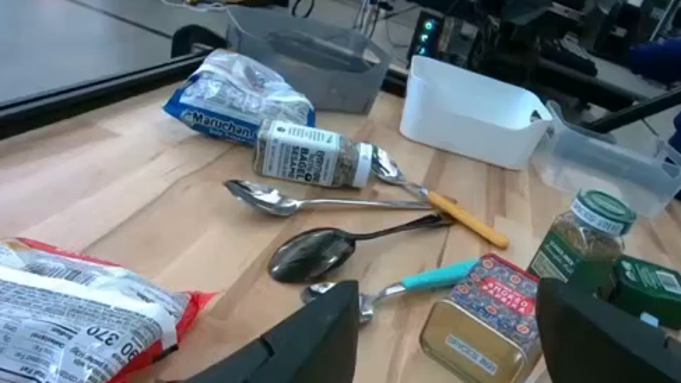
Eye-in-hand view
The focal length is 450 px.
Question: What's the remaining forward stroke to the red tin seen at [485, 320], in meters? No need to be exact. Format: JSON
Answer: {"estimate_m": 0.14}

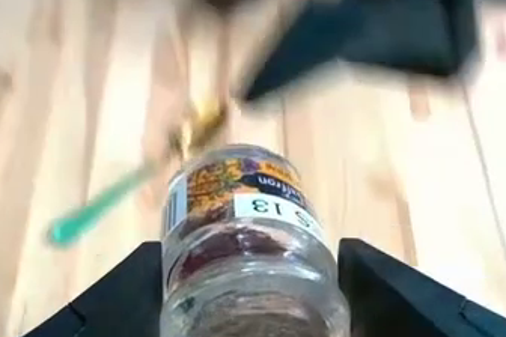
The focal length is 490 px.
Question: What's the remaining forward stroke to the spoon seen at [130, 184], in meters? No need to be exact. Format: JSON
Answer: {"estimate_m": 0.33}

